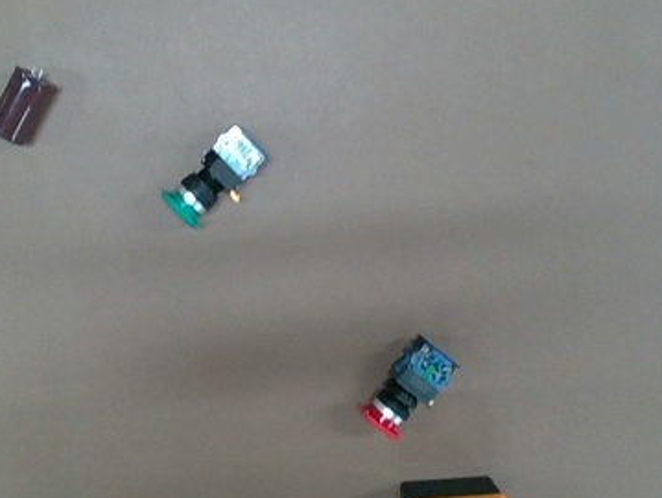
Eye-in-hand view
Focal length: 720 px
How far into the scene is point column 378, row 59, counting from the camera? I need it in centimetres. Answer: approximately 54.1 centimetres
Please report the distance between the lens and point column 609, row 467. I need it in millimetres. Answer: approximately 614 millimetres
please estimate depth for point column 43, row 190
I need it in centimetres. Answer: approximately 52.7 centimetres
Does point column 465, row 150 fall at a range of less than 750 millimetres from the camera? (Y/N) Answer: Y
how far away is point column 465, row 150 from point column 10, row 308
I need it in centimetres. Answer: approximately 37.5 centimetres
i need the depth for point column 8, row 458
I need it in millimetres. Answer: approximately 557 millimetres
